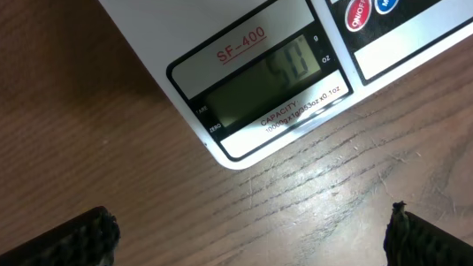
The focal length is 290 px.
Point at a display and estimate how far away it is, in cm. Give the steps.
Pixel: (268, 82)
Endpoints: (216, 116), (313, 54)
Size in the image = √((313 - 216)² + (116 - 54)²) = 115 px
Real size ≈ 5.2 cm
Distance = focal length · real size / size in the image = 290 · 5.2 / 115 = 13.1 cm
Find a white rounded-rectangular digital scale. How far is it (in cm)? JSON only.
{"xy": [268, 43], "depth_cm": 12.4}
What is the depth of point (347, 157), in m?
0.16
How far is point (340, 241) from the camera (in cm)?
17.8
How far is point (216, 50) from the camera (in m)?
0.12
